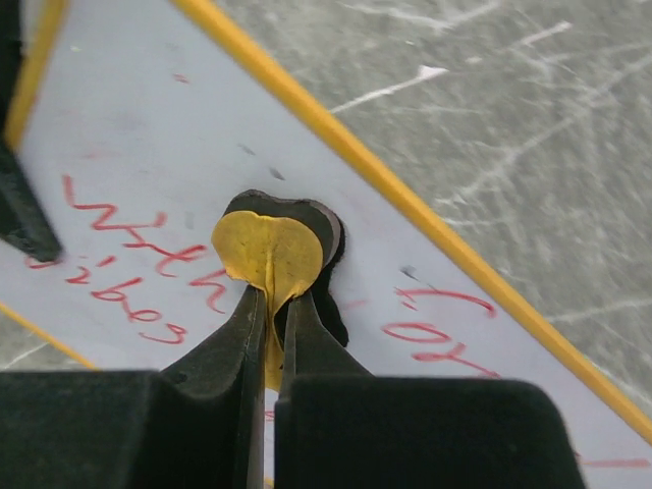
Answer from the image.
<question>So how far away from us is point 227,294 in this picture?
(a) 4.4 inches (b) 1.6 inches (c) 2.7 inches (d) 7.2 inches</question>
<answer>d</answer>
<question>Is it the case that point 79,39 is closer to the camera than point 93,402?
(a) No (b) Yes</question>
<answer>a</answer>
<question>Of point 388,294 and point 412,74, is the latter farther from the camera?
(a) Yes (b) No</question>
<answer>a</answer>
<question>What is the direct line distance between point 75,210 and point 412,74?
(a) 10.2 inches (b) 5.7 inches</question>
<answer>a</answer>
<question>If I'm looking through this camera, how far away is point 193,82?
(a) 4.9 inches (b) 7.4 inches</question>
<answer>a</answer>
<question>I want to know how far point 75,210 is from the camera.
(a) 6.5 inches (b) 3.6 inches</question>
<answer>a</answer>
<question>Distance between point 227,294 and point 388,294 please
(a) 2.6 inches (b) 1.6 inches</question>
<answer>a</answer>
